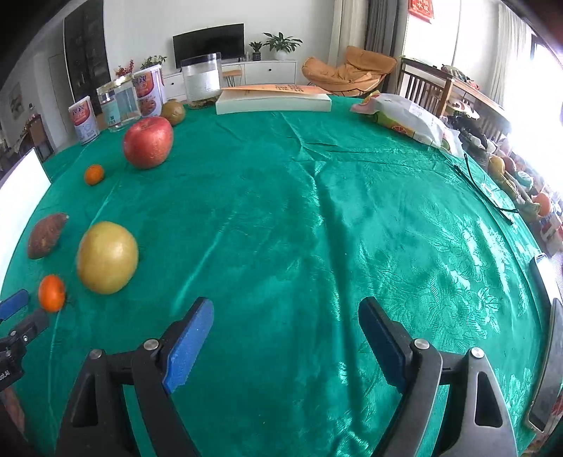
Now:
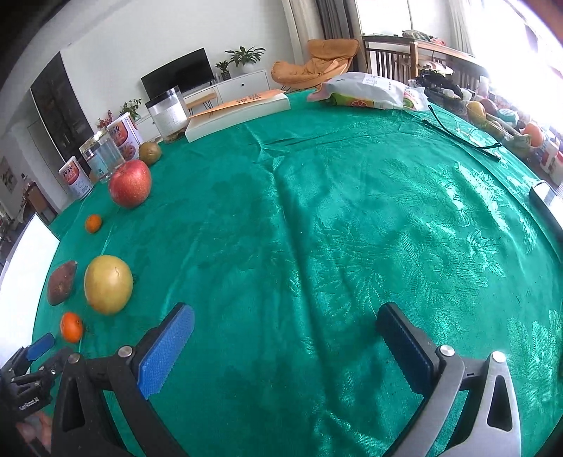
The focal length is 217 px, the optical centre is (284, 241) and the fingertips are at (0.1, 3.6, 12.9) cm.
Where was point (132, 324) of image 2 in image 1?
[129, 310]
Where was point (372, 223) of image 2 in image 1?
[408, 260]
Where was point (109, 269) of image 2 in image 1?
[115, 241]
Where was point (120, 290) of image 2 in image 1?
[123, 268]
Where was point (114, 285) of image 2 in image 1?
[117, 261]
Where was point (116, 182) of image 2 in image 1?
[135, 136]
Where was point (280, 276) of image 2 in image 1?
[319, 294]
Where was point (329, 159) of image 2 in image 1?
[370, 179]
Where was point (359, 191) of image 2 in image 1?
[398, 223]
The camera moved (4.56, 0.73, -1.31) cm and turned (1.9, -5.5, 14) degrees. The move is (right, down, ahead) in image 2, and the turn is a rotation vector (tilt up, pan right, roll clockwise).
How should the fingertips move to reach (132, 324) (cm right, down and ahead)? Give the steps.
Same point in image 1: (129, 310)
Lens distortion: too large to triangulate
Estimated depth ≈ 13.8 cm
Right of the camera ≈ -12.7 cm
Down from the camera ≈ 7.0 cm
From the fingertips = (right, down, depth) - fingertips = (-12.7, 7.0, 13.8) - (0.1, 3.6, 12.9) = (-12.8, 3.4, 0.9) cm
Between the fingers? no
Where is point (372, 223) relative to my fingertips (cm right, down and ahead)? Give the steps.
Same point in image 1: (408, 260)
Lens distortion: too large to triangulate
Estimated depth ≈ 15.1 cm
Right of the camera ≈ 6.6 cm
Down from the camera ≈ -1.3 cm
From the fingertips = (right, down, depth) - fingertips = (6.6, -1.3, 15.1) - (0.1, 3.6, 12.9) = (6.5, -4.9, 2.2) cm
Between the fingers? no
